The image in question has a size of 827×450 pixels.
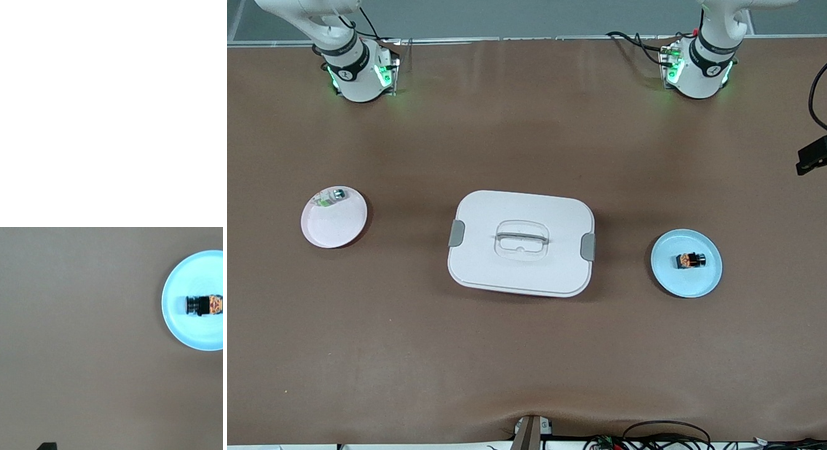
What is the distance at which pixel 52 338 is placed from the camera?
599 millimetres

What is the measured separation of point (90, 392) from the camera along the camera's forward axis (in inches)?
23.96

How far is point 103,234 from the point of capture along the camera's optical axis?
21.23 inches

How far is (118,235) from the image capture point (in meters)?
0.534

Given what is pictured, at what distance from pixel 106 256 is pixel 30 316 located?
19.3cm

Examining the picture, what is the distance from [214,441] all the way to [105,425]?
0.243 metres

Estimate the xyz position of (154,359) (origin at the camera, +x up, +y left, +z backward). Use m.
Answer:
(-0.044, -0.087, -0.569)

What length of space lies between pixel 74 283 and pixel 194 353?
0.894 feet

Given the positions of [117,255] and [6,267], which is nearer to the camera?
[117,255]

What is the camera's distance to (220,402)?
22.13 inches

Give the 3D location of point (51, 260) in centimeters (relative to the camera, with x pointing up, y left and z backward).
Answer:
(14.8, 11.1, -56.7)

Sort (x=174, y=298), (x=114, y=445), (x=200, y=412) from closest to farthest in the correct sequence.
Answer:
(x=174, y=298), (x=200, y=412), (x=114, y=445)

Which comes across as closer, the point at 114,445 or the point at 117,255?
the point at 117,255

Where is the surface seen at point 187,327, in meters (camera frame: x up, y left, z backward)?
(0.022, -0.148, -0.537)

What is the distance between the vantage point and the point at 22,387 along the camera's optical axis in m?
0.634

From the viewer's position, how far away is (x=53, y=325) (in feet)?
1.944

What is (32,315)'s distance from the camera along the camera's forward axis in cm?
59.7

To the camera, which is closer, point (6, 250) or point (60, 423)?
point (6, 250)

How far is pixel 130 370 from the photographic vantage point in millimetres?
583

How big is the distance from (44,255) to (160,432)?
430 millimetres

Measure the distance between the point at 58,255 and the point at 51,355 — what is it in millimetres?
199

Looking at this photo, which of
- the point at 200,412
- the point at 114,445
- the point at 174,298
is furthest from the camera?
the point at 114,445

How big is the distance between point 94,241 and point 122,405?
1.091 feet
